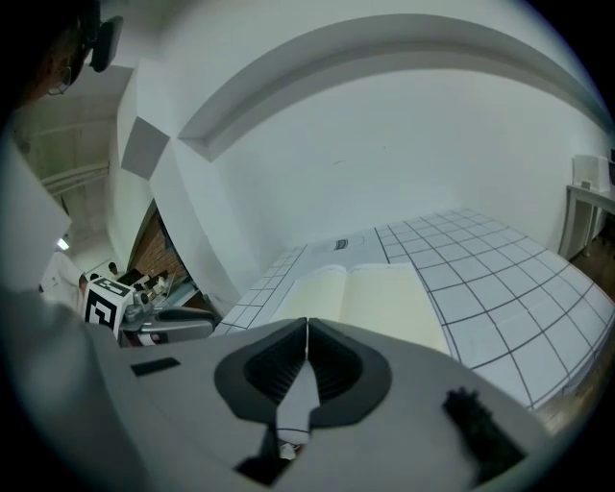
**Compute the depth of the notebook at pixel (370, 298) in camera coordinates.**
The notebook at pixel (370, 298) has a depth from the camera of 222 millimeters.

**The point at (227, 292) — depth?**
The picture puts the point at (227, 292) at a depth of 666 millimeters.

**Please tell me the depth of the point at (262, 198) as seen from the camera.**
The point at (262, 198) sits 622 millimeters from the camera.

**How distant is the notebook at pixel (370, 298) from the point at (375, 308)?**
A string stretched from the point at (375, 308) to the notebook at pixel (370, 298) would measure 25 millimeters.

